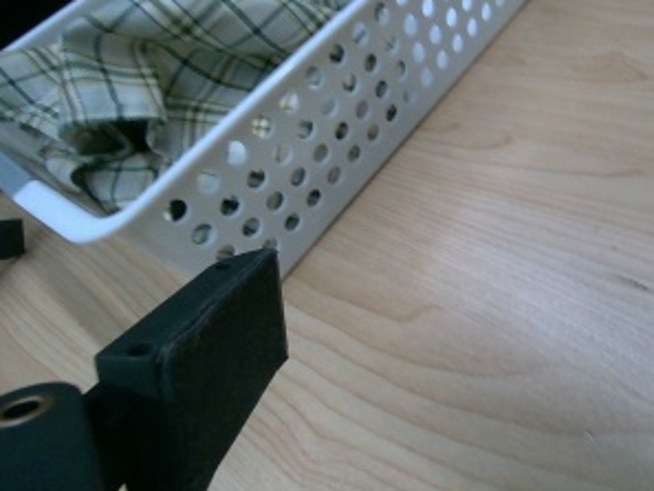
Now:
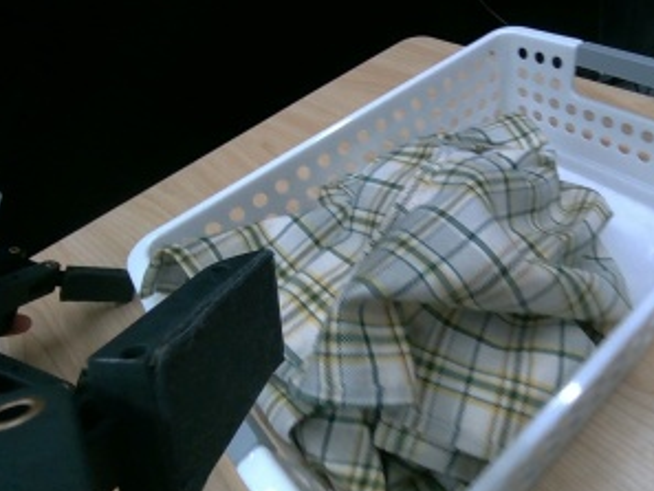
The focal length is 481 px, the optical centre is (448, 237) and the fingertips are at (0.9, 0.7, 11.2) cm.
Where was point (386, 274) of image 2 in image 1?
[104, 7]
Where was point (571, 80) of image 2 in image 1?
out of view
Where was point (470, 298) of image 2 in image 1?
[196, 25]
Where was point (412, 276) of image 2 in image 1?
[128, 5]
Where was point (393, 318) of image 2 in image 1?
[139, 61]
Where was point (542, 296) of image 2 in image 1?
[272, 21]
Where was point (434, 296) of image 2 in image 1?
[158, 24]
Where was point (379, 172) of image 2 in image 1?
out of view
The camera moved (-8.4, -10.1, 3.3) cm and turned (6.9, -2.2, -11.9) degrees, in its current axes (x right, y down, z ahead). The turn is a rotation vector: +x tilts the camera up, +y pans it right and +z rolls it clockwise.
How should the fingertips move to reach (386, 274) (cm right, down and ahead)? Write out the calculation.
Same point in image 1: (104, 7)
Lens distortion: small
Without the rotation = (104, 7) rotated by (-6.9, 2.2, 11.9) degrees = (193, 21)
Disparity in y = 21 − 274 = -253 px
Pixels from centre = 21 − 237 = -216 px
Depth = (focal length × move down − pixels from centre × move ahead) ÷ disparity = (481 × (-10.1) − (-216) × 3.3) ÷ (-253) = (-4858.1 − (-712.8)) ÷ (-253) = -4145.3 ÷ (-253) = 16.4 cm
Right of the camera = (x − centre x) × depth ÷ focal length = (386 − 448) × 16.4 ÷ 481 = -2.1 cm
Down from the camera = (y − centre y) × depth ÷ focal length = (274 − 237) × 16.4 ÷ 481 = 1.3 cm
Offset = (right, down, depth) − fingertips = (-2.1, 1.3, 16.4) − (0.9, 0.7, 11.2) = (-3.0, 0.6, 5.2) cm
Would closing now pinch that exact spot? no
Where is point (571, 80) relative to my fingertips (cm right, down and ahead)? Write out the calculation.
Same point in image 1: out of view, so can't triangulate
Estimated depth ≈ 33.0 cm
Right of the camera = (x − centre x) × depth ÷ focal length = (571 − 448) × 33.0 ÷ 481 = 8.4 cm
Down from the camera = (y − centre y) × depth ÷ focal length = (80 − 237) × 33.0 ÷ 481 = -10.8 cm
Offset = (right, down, depth) − fingertips = (8.4, -10.8, 33.0) − (0.9, 0.7, 11.2) = (7.5, -11.5, 21.8) cm
Would closing now pinch that exact spot? no
